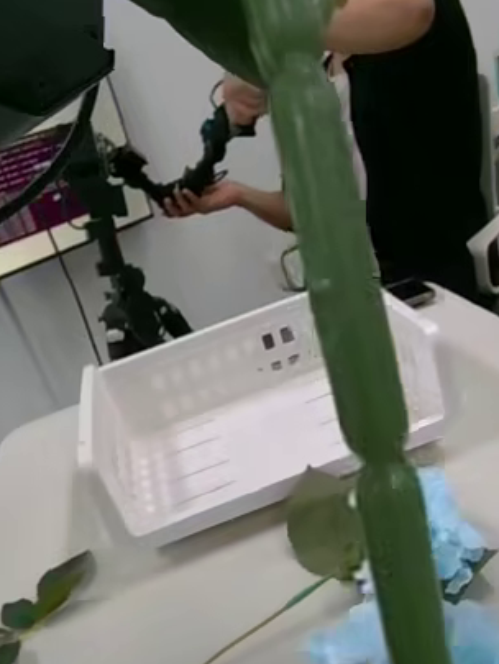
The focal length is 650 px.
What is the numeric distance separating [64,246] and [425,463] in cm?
158.0

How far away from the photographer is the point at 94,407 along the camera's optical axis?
2.306ft

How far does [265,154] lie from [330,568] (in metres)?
1.90

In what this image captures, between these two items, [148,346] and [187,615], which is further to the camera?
[148,346]

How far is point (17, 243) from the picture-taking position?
1.93 meters

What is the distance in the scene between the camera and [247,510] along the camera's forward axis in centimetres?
61.2

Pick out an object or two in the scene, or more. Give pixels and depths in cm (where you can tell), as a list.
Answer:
- rose stem (361,400)
- white box (196,425): 81.8 cm

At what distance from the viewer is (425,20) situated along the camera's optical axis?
1044mm

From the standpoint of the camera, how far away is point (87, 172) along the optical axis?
3.245ft

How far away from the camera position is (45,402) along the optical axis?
239.2cm

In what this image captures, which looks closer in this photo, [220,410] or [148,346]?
[220,410]

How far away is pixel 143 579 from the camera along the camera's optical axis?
1.950 ft

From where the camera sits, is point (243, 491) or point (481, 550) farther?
point (243, 491)

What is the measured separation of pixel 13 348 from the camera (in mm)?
2293

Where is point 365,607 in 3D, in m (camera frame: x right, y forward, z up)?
(0.067, 0.360, -0.159)

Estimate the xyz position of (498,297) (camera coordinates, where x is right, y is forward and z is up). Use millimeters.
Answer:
(576, 1501, 78)

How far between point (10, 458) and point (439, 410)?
608 millimetres

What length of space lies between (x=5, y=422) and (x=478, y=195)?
1840 millimetres
